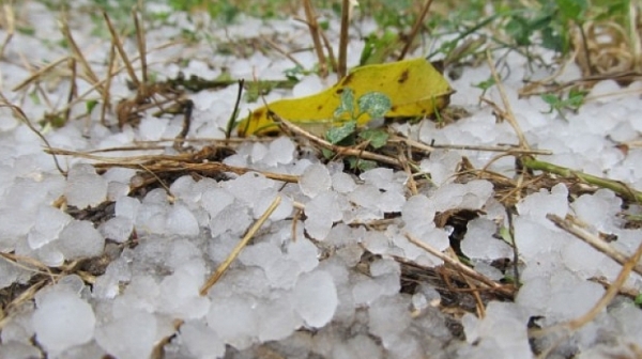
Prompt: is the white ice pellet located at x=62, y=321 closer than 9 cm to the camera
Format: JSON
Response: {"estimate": false}

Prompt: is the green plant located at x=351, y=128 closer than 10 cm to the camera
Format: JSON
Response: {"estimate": false}

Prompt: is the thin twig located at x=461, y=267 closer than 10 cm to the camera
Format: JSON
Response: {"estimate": false}

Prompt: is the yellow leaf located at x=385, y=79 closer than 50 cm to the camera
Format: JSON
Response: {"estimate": true}

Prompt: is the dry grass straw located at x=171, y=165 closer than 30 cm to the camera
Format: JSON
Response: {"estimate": true}

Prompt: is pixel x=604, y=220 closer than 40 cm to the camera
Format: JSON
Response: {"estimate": true}

